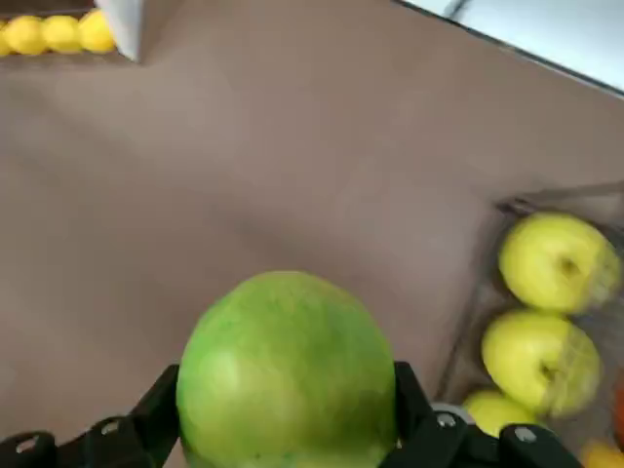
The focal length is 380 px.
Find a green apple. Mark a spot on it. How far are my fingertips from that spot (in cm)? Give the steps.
Where the fingertips would meet: pixel (292, 368), depth ≈ 15.6 cm
Green apple: pixel (558, 263), depth ≈ 40.2 cm
Forward = object depth − fingertip depth = 40.2 − 15.6 = 24.6 cm
Right of the fingertips ≈ 27.2 cm
Down from the fingertips ≈ -2.4 cm
Distance = √(forward² + right² + down²) = √(24.6² + 27.2² + (-2.4)²) = 36.8 cm
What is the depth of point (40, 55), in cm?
69.5
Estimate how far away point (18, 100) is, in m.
0.702
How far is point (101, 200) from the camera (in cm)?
64.9
